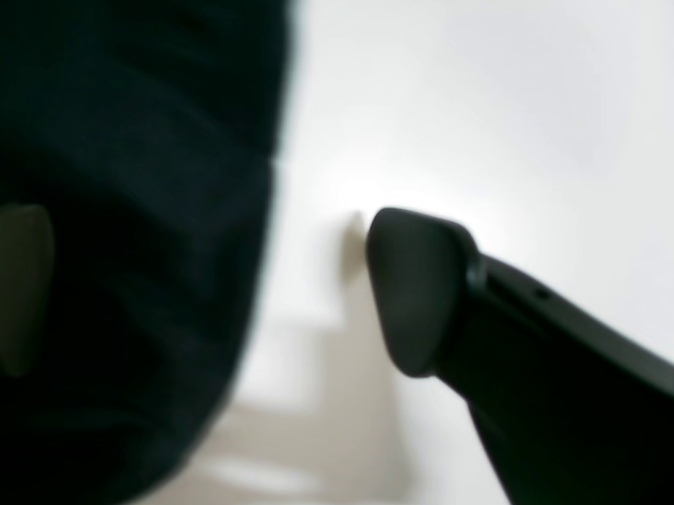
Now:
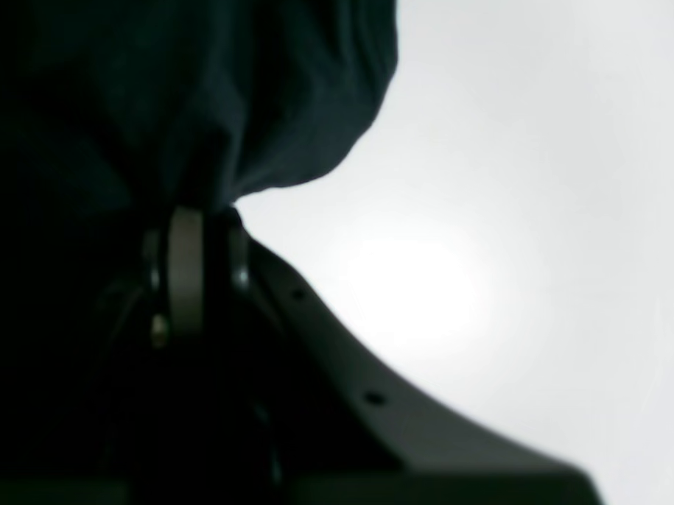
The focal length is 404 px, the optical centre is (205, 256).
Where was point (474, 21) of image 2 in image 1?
out of view
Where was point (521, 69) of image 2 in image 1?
out of view
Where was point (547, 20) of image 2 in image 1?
out of view
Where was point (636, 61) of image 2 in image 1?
out of view
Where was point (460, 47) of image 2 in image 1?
out of view
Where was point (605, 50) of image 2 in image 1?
out of view
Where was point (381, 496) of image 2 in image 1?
on the gripper
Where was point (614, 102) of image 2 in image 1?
out of view
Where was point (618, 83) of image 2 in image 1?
out of view
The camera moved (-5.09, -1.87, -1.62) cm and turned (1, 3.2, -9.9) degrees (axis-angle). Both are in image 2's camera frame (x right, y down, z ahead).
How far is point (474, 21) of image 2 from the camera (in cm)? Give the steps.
In image 1: out of view, so can't triangulate
Depth by eye ≈ 19.3 cm
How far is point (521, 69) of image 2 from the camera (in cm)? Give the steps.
In image 1: out of view, so can't triangulate
Depth by eye ≈ 19.4 cm
